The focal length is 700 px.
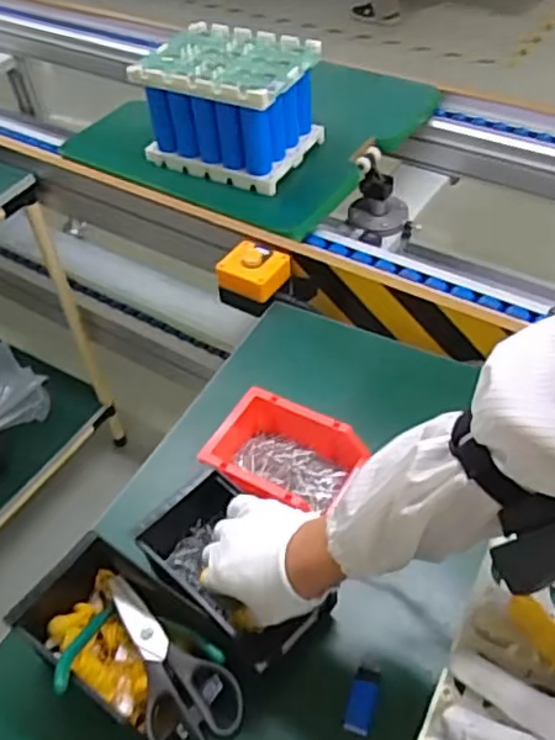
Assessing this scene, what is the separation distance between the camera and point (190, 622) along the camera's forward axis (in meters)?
0.629

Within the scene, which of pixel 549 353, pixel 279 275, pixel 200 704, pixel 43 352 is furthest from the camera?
pixel 43 352

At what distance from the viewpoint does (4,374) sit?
178.2 centimetres

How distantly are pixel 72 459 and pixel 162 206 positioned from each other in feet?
2.952

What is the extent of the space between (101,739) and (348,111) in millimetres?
1200

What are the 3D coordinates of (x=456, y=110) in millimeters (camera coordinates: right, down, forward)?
(348, -507, 1344)

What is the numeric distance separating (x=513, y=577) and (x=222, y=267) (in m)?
0.672

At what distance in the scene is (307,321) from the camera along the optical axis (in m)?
0.955

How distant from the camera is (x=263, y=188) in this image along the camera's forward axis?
113.1 cm

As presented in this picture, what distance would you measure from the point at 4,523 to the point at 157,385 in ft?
1.683

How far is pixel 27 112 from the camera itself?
249.1cm

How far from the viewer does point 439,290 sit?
971 mm

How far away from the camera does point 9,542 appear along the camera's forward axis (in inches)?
69.90

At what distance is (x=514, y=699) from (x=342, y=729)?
200 millimetres

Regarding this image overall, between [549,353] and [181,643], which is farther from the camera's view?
[181,643]

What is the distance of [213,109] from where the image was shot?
1074mm

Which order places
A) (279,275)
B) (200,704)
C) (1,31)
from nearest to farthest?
(200,704), (279,275), (1,31)

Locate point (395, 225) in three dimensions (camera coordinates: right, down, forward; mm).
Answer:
(212, -263, 1248)

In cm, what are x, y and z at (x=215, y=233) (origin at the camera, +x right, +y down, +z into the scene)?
(-10.0, -22.1, 111.8)

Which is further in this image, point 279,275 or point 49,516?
point 49,516

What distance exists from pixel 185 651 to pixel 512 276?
1.291m

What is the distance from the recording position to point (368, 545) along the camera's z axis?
1.625ft

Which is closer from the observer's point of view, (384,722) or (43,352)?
(384,722)
